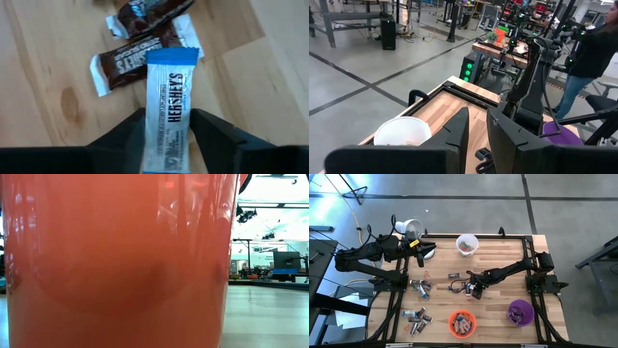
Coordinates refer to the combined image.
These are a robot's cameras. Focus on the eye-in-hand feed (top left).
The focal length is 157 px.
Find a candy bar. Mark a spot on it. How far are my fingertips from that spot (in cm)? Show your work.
Where the fingertips would meet: pixel (172, 114), depth: about 10.9 cm
Candy bar: pixel (166, 116), depth: about 8.8 cm
Ahead = object depth - fingertip depth = 8.8 - 10.9 = -2.1 cm
Right of the fingertips: about -0.5 cm
Down from the fingertips: about -0.2 cm
Total distance = sqrt(ahead^2 + right^2 + down^2) = sqrt((-2.1)^2 + (-0.5)^2 + (-0.2)^2) = 2.2 cm
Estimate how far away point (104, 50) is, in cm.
10.3
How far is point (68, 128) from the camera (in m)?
0.109
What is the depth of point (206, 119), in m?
0.084
